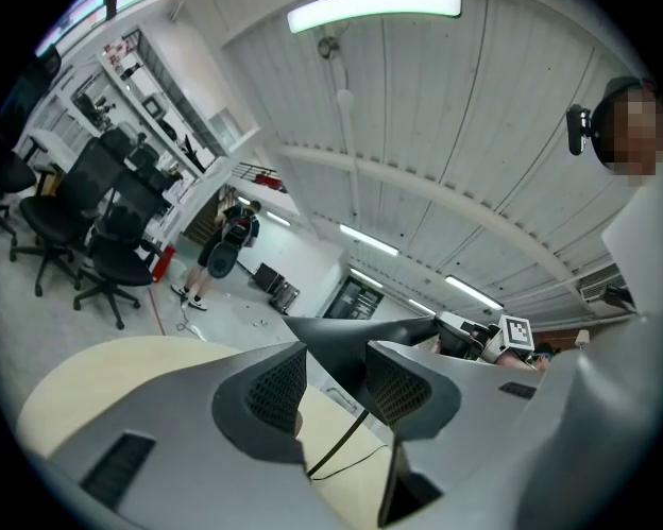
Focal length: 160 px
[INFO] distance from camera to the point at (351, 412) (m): 1.7
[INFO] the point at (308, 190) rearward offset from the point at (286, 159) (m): 0.7
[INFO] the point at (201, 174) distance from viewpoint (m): 1.4
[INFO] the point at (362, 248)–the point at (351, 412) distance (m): 3.7
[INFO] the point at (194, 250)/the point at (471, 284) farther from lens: point at (194, 250)
